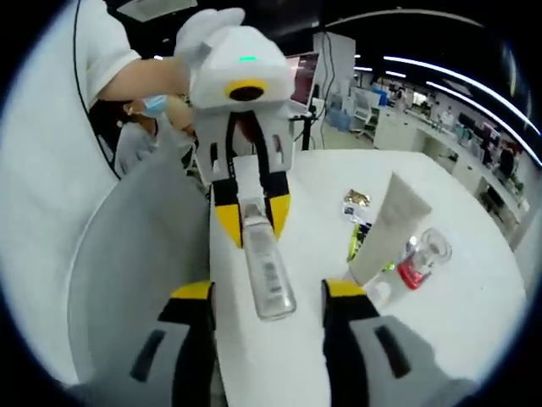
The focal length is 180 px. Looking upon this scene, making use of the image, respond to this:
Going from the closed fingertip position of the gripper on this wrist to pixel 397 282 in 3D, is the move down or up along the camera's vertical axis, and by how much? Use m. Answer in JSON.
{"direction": "down", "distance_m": 0.027}

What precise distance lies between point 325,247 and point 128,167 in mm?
642

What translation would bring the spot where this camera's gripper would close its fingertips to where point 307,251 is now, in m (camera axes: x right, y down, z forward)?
(0.056, 0.031, 0.172)

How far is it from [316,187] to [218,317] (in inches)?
14.49

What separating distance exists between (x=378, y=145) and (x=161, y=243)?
123.30 inches

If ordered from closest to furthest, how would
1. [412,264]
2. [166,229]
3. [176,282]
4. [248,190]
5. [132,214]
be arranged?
[412,264] → [132,214] → [176,282] → [166,229] → [248,190]

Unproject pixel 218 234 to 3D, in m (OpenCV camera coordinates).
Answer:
(-0.097, 0.062, 0.328)

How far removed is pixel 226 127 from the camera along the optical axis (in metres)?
0.140

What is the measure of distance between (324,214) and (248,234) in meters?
0.260

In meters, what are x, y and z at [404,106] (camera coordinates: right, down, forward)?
(3.130, -2.223, 2.761)

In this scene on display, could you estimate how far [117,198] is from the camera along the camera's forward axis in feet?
0.584

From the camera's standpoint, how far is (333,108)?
125.23 inches

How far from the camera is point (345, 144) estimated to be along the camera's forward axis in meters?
2.593

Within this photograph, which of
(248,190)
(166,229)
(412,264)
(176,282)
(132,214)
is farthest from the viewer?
(248,190)

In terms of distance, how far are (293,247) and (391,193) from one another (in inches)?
7.79

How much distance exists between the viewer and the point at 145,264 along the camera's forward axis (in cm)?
18.5

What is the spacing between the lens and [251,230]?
0.153m

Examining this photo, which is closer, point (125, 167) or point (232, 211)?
point (232, 211)

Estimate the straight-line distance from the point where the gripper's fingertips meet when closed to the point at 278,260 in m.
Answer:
0.012

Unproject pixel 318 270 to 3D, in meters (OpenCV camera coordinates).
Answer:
(0.080, 0.111, 0.269)

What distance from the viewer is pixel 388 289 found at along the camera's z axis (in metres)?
0.124

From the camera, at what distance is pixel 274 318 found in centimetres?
10.2

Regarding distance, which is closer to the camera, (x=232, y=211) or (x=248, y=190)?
(x=232, y=211)

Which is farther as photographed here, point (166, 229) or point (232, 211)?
point (166, 229)

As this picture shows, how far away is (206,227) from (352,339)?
346mm

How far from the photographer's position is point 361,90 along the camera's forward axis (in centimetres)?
254.7

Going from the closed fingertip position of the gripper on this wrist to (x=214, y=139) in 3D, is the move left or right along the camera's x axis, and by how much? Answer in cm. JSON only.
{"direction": "left", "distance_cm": 5.8}
